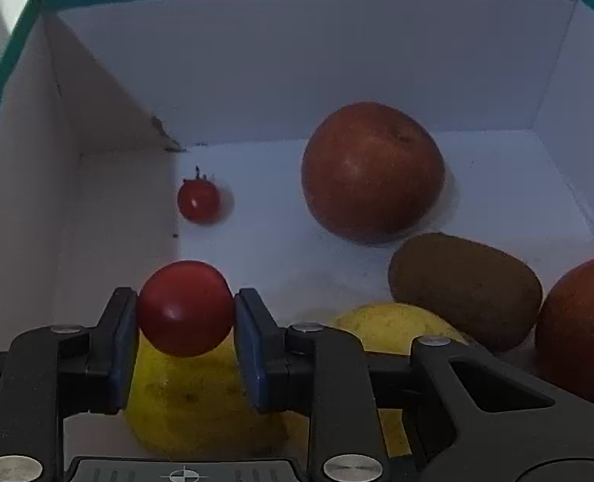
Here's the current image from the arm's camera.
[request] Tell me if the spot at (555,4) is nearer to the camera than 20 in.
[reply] yep
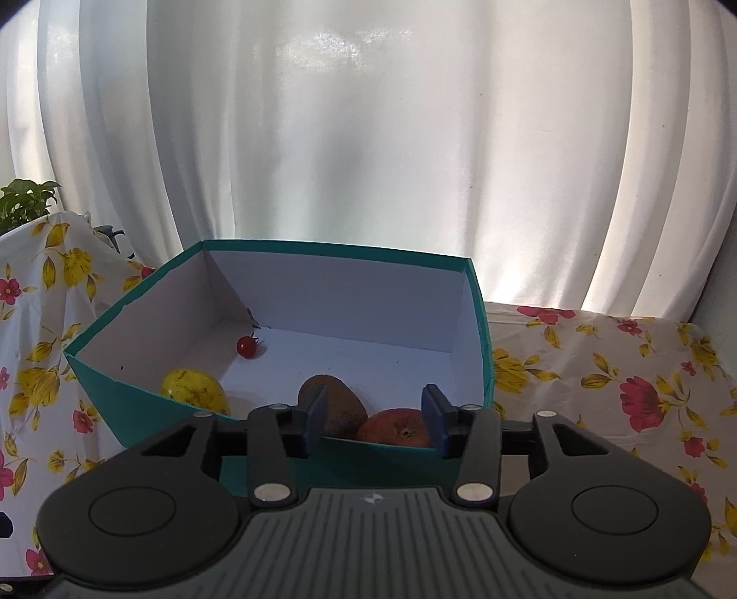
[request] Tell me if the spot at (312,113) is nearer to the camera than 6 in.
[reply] nope
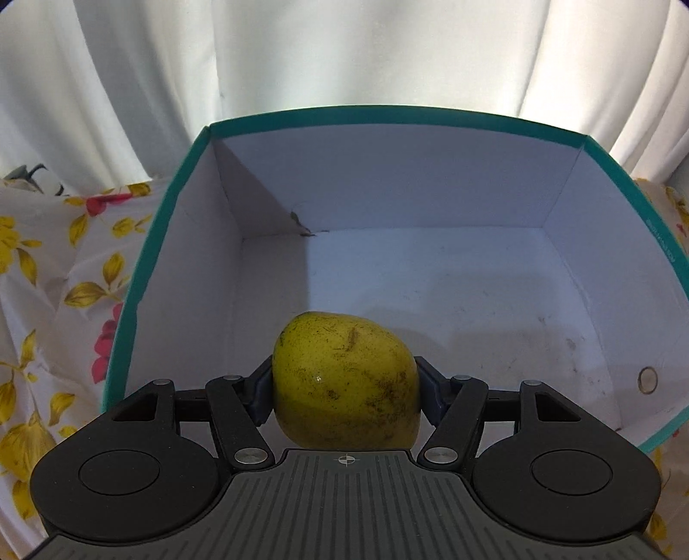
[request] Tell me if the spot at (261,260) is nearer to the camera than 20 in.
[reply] yep
